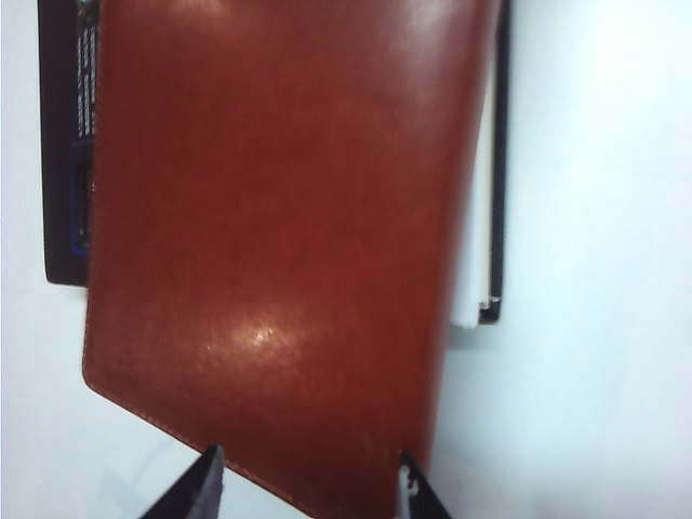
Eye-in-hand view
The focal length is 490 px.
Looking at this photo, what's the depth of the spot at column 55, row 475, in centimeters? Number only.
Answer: 32.6
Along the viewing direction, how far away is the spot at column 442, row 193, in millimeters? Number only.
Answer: 113
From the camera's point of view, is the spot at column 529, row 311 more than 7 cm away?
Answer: yes
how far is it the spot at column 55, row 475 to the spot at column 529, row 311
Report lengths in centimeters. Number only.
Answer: 33.3
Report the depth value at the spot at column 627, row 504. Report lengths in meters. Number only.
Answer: 0.134
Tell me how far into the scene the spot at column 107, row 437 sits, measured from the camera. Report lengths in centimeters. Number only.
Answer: 28.6
